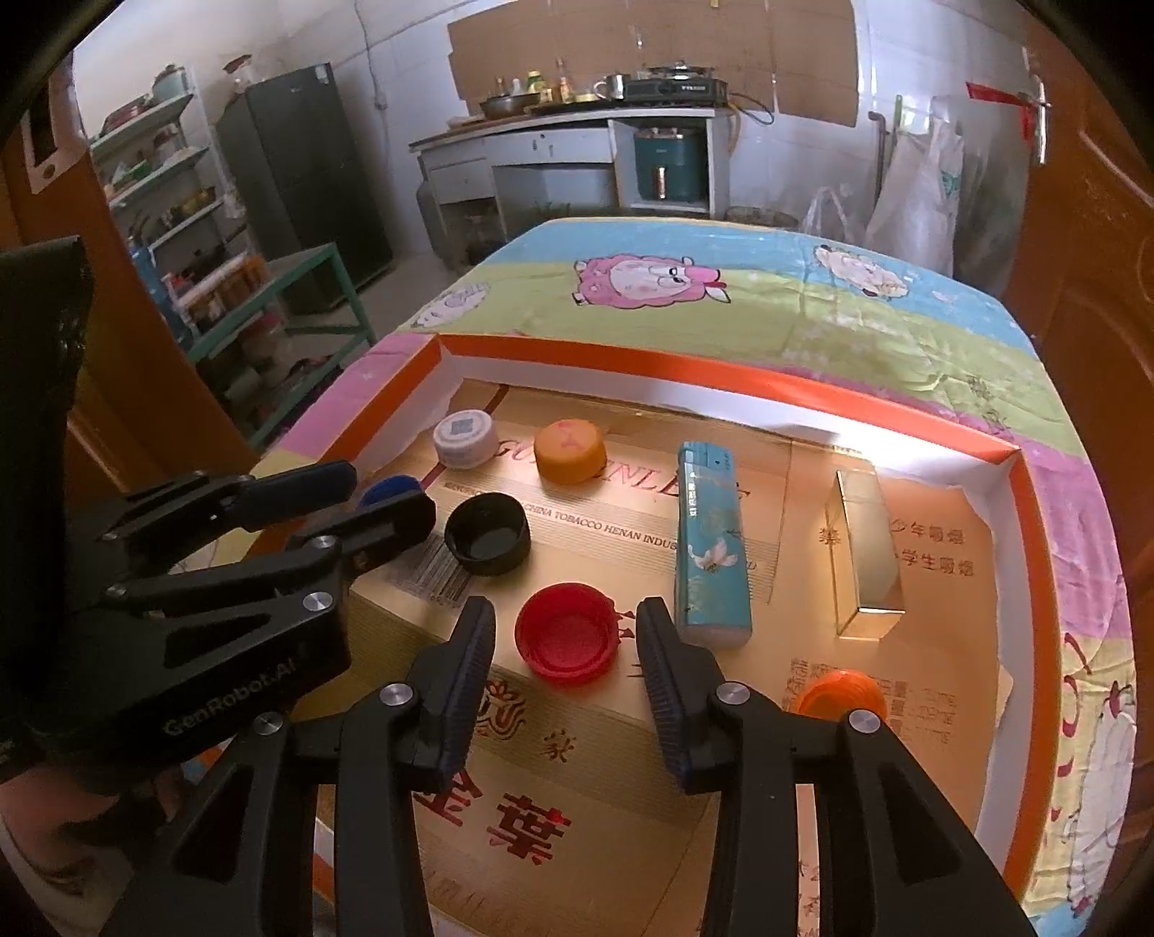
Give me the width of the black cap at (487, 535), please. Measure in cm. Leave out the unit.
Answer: 3.1
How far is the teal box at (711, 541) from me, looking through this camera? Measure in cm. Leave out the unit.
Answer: 13.8
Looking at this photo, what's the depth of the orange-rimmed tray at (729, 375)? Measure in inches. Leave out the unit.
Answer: 6.8
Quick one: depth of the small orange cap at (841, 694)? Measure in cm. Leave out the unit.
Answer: 10.1
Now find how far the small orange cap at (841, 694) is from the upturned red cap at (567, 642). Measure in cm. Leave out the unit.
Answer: 8.6
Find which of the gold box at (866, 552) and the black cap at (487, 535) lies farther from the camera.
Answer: black cap
